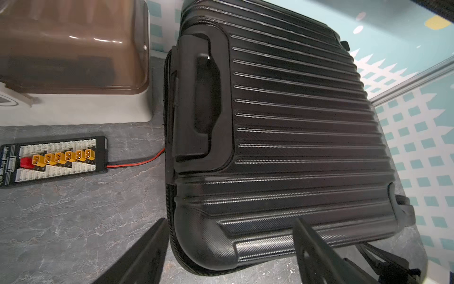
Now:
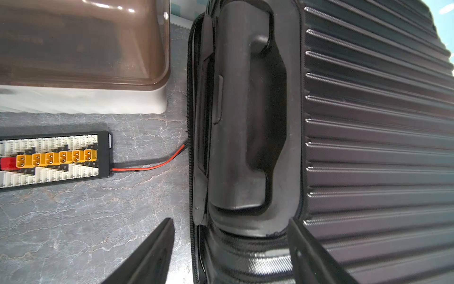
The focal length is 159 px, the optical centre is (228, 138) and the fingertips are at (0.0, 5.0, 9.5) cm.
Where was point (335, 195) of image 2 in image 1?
[260, 146]
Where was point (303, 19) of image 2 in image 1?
[230, 42]
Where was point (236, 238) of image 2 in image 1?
[188, 174]
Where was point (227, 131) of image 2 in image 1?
[182, 109]
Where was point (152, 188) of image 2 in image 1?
[140, 182]
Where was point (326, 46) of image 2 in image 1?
[247, 56]
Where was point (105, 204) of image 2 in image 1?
[100, 195]
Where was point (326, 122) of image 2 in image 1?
[250, 101]
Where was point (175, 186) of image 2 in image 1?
[159, 179]
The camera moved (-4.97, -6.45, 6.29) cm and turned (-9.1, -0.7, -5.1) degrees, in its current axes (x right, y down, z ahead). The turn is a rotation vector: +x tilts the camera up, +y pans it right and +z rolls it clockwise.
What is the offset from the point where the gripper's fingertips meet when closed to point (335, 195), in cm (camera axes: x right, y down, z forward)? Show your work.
In image 1: (260, 146)
Lens distortion: small
With the camera's turn undone = (260, 146) rotated by (9.1, 0.7, 5.1) degrees = (262, 124)
Disparity in x = 262 - 335 = -73 px
Pixels from centre = 262 - 228 = 34 px
Depth = (focal length × move right - pixels from centre × move ahead) / disparity = (159 × (-4.97) - 34 × 6.29) / (-73) = (-790.23 - 213.86) / (-73) = -1004.09 / (-73) = 13.8 cm
Right of the camera ≈ 9.4 cm
Down from the camera ≈ 4.6 cm
Offset = (right, down, depth) - fingertips = (9.4, 4.6, 13.8) - (0.0, 5.0, 9.5) = (9.4, -0.4, 4.3) cm
Is that point where the fingertips would close? no
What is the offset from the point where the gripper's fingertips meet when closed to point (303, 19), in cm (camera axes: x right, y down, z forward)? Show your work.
In image 1: (230, 42)
Lens distortion: small
With the camera's turn undone = (230, 42) rotated by (9.1, 0.7, 5.1) degrees = (243, 4)
Disparity in x = 243 - 303 = -60 px
Pixels from centre = 243 - 228 = 15 px
Depth = (focal length × move right - pixels from centre × move ahead) / disparity = (159 × (-4.97) - 15 × 6.29) / (-60) = (-790.23 - 94.35) / (-60) = -884.58 / (-60) = 14.7 cm
Right of the camera ≈ 6.9 cm
Down from the camera ≈ -10.4 cm
Offset = (right, down, depth) - fingertips = (6.9, -10.4, 14.7) - (0.0, 5.0, 9.5) = (6.9, -15.4, 5.2) cm
Is that point where the fingertips would close? no
